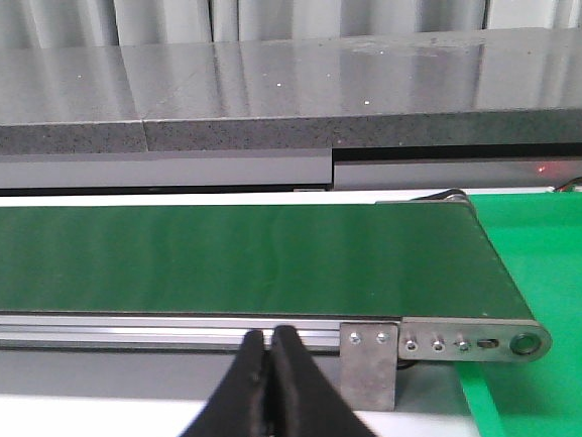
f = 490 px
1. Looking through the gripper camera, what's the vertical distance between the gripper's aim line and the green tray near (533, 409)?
13.5 centimeters down
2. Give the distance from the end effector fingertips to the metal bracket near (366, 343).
18.2 centimeters
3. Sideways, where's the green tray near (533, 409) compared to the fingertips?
15.8 centimeters to the right
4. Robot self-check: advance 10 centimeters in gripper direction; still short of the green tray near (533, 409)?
yes
